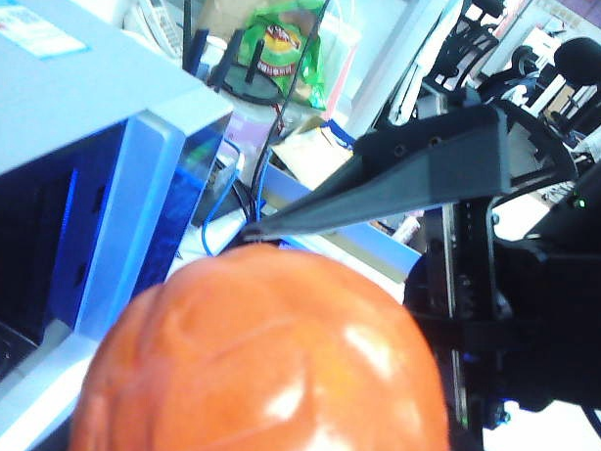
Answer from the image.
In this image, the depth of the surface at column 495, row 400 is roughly 6.5 inches.
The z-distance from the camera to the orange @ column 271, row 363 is 2.5 inches.
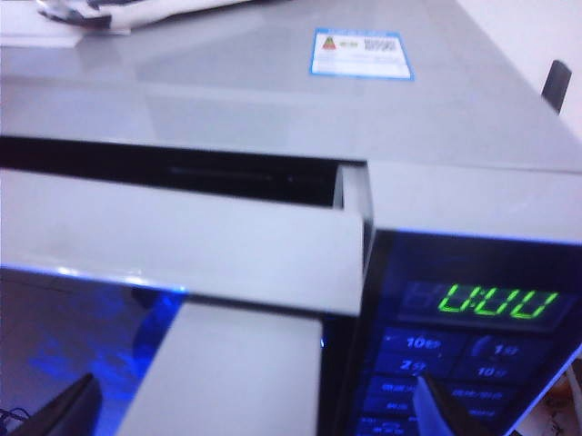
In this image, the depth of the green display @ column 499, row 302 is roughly 4.9 inches.
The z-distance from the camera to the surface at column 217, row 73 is 6.8 inches.
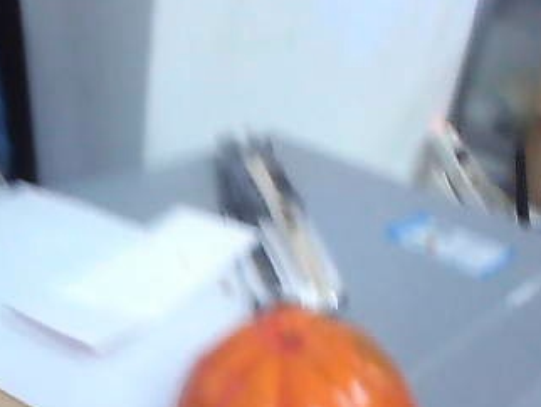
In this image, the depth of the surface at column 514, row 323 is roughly 15.7 inches.
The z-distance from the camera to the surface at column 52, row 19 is 28.8 inches.
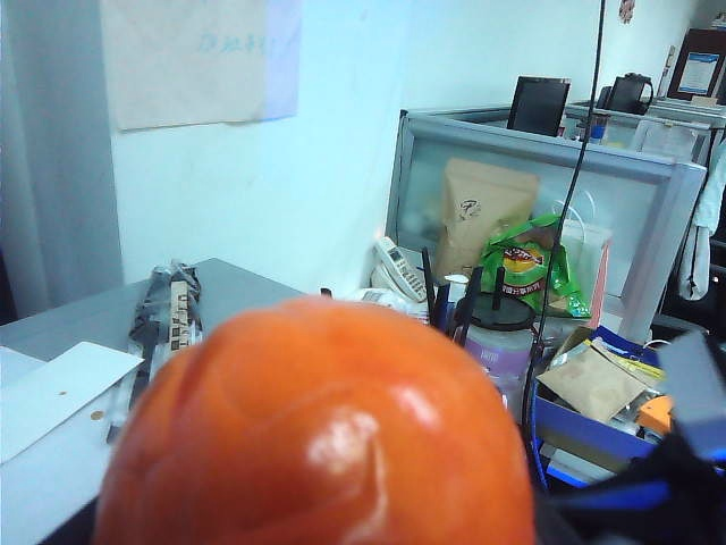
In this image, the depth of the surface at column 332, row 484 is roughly 2.4 inches.
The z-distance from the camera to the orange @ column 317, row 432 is 2.5 inches.
